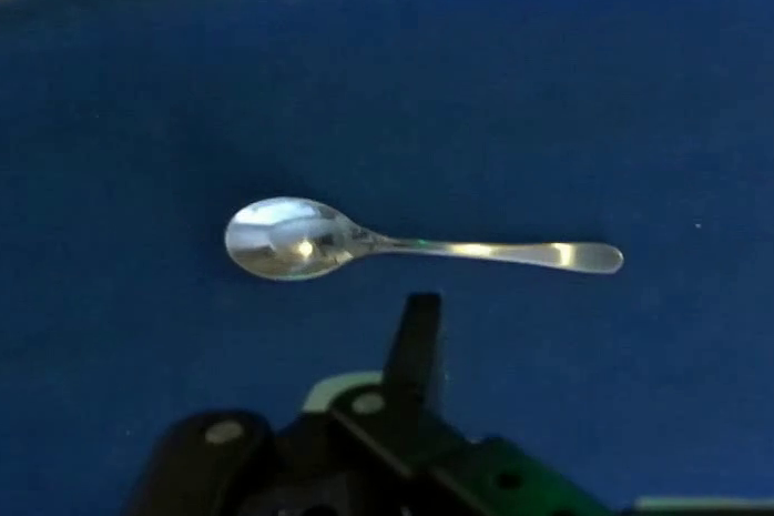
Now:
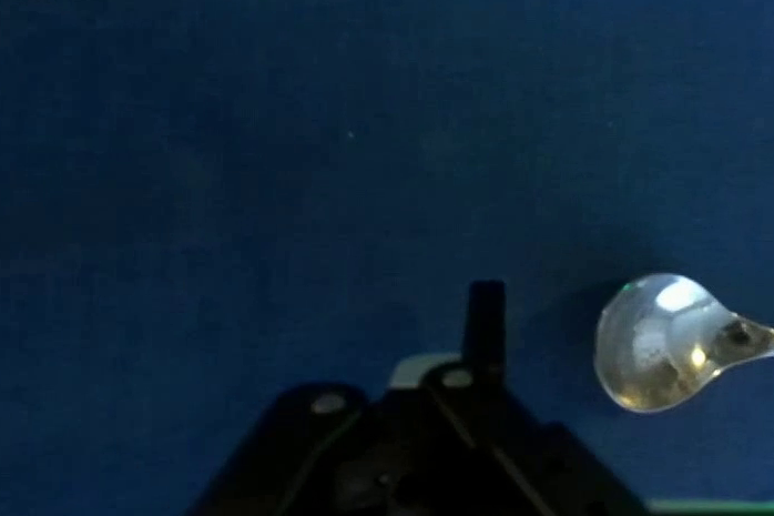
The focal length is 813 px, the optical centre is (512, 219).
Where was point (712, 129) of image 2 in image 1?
[345, 109]
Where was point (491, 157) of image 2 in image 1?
[183, 128]
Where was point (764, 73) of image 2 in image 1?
[386, 73]
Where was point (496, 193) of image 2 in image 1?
[187, 149]
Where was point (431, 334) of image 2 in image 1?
[148, 227]
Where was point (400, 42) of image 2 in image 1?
[121, 65]
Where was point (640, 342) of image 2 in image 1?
[275, 237]
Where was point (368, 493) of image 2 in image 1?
on the gripper
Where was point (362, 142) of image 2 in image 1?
[99, 120]
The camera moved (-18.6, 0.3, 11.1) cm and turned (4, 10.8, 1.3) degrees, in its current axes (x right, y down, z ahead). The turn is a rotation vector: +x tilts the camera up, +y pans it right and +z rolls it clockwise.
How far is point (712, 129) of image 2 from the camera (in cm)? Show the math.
In image 1: (345, 109)
Lens distortion: small
Corrected for the turn = (345, 109) rotated by (-4, -10.8, -1.3) degrees = (177, 168)
Disparity in x = 177 − 712 = -535 px
Pixels from centre = 177 − 512 = -335 px
Depth = (focal length × move right − pixels from centre × move ahead) / disparity = (813 × (-18.6) − (-335) × 11.1) / (-535) = (-15121.8 − (-3718.5)) / (-535) = -11403.3 / (-535) = 21.3 cm
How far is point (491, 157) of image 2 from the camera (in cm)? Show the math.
In image 1: (183, 128)
Lens distortion: small
Corrected for the turn = (183, 128) rotated by (-4, -10.8, -1.3) degrees = (-12, 189)
Disparity in x = -12 − 491 = -503 px
Pixels from centre = -12 − 512 = -524 px
Depth = (focal length × move right − pixels from centre × move ahead) / disparity = (813 × (-18.6) − (-524) × 11.1) / (-503) = (-15121.8 − (-5816.4)) / (-503) = -9305.4 / (-503) = 18.5 cm
